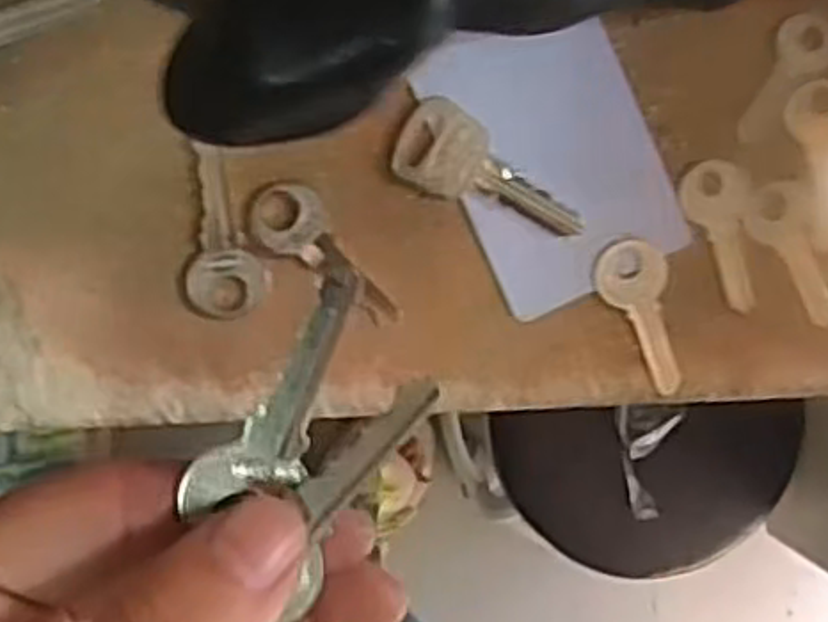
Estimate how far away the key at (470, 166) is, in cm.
29.4
